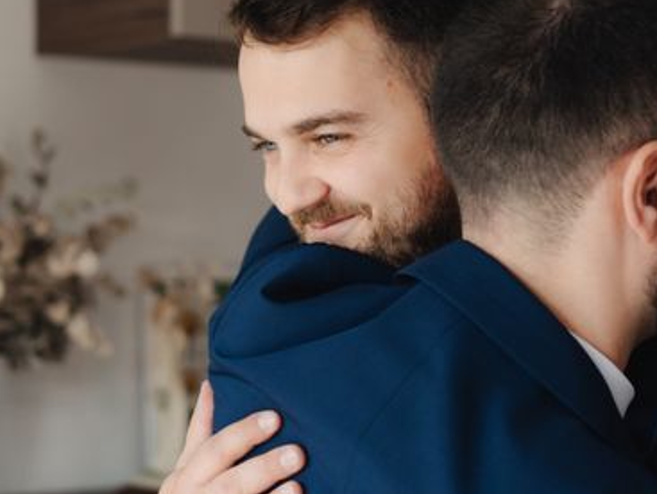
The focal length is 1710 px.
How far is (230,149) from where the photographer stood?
11.7ft

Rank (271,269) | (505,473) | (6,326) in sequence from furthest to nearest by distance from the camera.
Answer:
(6,326) > (271,269) > (505,473)

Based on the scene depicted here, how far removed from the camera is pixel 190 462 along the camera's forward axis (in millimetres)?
1456

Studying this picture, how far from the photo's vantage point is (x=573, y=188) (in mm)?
1177

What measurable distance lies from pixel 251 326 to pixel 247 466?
0.10 meters

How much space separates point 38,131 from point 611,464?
236 centimetres

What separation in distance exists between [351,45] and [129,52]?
182cm

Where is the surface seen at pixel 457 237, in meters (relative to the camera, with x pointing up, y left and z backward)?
(0.01, -0.12, -1.58)

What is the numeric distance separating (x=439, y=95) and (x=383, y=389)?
9.8 inches

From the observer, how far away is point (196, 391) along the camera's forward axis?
3334 mm

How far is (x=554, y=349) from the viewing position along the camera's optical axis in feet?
3.74

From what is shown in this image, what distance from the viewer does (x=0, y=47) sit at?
3.28 m

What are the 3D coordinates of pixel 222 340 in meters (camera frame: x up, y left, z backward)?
(-0.07, 0.08, -1.32)

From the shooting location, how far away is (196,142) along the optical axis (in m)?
3.52

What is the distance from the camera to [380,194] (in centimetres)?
153

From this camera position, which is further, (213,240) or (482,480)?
(213,240)

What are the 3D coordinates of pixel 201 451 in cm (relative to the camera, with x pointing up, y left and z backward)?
(-17, 10, -140)

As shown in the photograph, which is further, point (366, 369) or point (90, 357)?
point (90, 357)

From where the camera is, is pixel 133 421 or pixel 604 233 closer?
pixel 604 233

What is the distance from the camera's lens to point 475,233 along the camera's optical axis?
1239 millimetres

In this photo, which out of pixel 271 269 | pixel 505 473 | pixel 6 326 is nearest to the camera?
pixel 505 473

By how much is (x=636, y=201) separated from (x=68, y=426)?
7.77 feet

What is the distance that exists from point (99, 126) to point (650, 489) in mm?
2447
